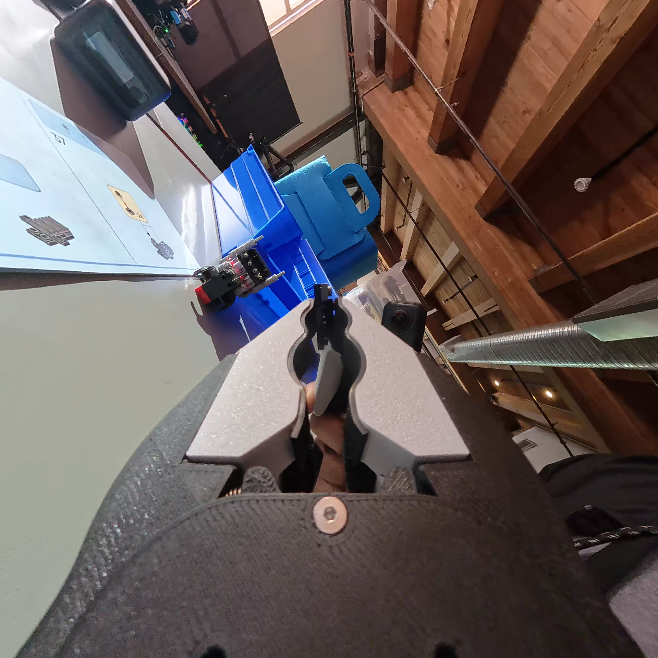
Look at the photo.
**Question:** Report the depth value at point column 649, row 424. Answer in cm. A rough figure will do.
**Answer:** That's 322 centimeters.

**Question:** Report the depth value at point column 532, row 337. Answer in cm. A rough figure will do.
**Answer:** That's 305 centimeters.

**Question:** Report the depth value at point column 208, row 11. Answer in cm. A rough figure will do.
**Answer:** That's 281 centimeters.

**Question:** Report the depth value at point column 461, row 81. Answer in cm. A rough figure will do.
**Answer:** That's 302 centimeters.

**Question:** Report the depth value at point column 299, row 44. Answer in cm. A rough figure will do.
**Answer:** That's 355 centimeters.

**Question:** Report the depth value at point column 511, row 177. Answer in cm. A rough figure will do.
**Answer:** That's 295 centimeters.

